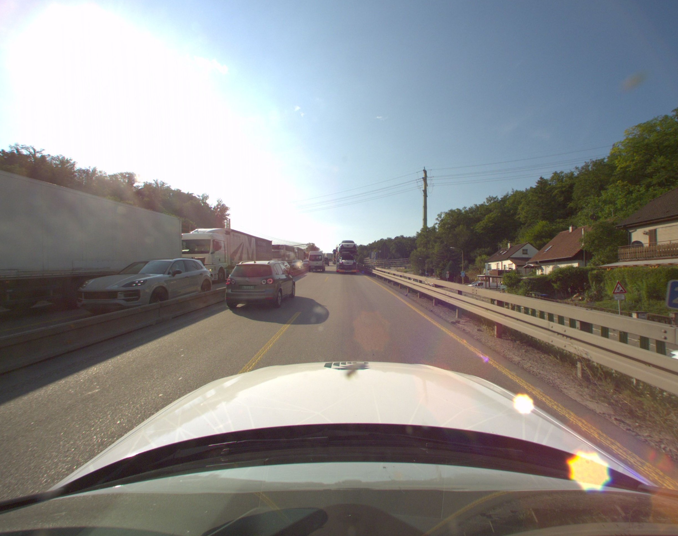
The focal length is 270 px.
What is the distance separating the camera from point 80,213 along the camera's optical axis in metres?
9.30

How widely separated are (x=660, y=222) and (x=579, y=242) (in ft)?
38.3

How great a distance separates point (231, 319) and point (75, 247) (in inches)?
256

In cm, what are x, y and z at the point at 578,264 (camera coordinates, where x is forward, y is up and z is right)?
(3070, 44, 2748)

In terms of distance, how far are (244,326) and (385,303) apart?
5040 mm

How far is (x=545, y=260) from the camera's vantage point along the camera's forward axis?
3737 cm

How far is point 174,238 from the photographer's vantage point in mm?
14440

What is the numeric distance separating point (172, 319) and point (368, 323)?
5.22 meters

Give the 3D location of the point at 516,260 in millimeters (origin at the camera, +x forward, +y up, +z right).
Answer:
(47340, 1394, 31379)

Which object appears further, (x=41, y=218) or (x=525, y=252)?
(x=525, y=252)

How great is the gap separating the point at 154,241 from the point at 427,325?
12.9 m

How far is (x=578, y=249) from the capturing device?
30.4 metres

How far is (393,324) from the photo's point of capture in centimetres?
666

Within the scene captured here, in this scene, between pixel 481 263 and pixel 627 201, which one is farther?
pixel 481 263

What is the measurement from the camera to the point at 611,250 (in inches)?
1009

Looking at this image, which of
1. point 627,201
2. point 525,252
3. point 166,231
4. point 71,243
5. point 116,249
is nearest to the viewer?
point 71,243

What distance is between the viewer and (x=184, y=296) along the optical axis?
8238 mm

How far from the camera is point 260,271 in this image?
8.03 m

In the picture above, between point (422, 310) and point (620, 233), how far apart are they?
100ft

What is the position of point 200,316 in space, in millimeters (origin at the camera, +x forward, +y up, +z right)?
(7708, -1332, -3890)

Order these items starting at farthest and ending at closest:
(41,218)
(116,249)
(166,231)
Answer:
(166,231), (116,249), (41,218)

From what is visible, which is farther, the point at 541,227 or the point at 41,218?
the point at 541,227

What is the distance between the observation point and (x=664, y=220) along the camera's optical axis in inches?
795
